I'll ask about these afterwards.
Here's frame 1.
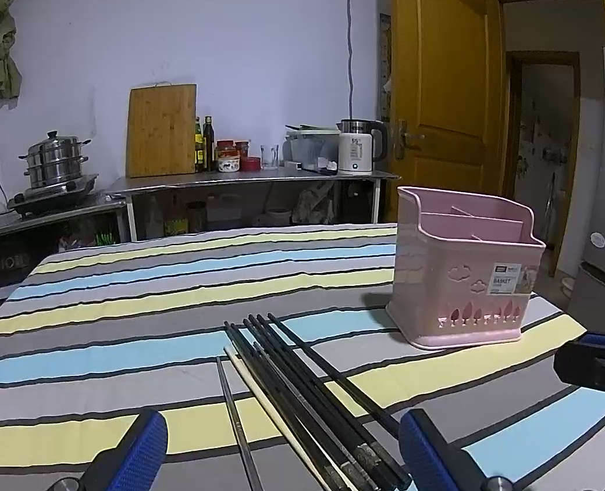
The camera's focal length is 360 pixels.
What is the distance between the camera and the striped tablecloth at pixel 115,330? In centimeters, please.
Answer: 33
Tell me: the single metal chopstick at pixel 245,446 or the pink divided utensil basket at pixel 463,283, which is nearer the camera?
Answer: single metal chopstick
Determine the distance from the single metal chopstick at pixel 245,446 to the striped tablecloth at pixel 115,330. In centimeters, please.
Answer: 21
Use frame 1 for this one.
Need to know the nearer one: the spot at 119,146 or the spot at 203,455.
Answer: spot at 203,455
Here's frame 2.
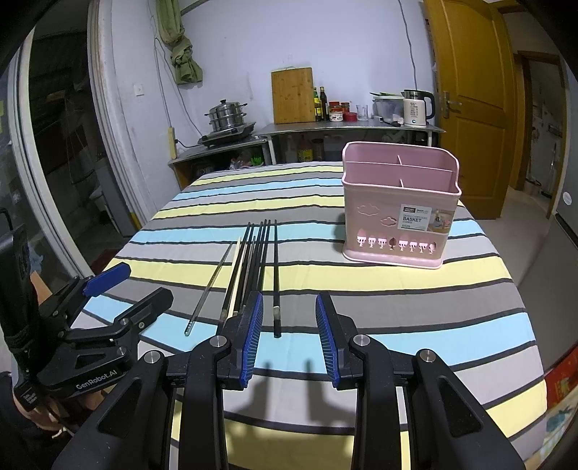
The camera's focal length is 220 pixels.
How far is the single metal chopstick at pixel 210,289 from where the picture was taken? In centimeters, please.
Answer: 29
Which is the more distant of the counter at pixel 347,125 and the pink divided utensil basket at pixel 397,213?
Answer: counter
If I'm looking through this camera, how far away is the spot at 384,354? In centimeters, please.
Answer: 7
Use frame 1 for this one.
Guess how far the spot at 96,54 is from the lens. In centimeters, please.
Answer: 132
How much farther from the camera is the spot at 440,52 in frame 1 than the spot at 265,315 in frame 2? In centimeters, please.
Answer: 129
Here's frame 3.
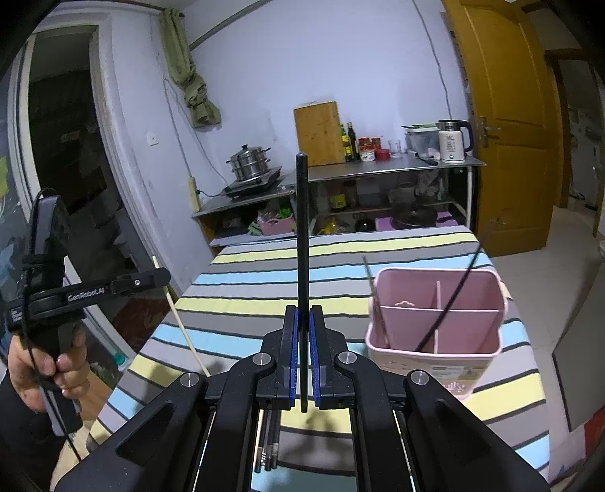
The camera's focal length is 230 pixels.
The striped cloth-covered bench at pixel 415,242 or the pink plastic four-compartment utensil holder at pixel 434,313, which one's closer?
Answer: pink plastic four-compartment utensil holder
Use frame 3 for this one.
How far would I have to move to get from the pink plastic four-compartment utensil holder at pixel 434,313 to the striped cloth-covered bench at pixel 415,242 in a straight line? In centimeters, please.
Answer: 36
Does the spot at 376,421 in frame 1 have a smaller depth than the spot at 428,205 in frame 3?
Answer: Yes
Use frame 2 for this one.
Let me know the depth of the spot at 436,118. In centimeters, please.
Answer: 107
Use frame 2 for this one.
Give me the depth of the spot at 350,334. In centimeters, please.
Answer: 8
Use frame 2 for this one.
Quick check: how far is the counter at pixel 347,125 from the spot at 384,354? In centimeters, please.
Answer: 137
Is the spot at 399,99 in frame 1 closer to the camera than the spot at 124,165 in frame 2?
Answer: No
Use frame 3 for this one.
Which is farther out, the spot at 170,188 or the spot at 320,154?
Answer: spot at 320,154
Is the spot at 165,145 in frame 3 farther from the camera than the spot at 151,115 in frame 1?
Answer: No
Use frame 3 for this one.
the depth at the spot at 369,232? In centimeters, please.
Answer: 62
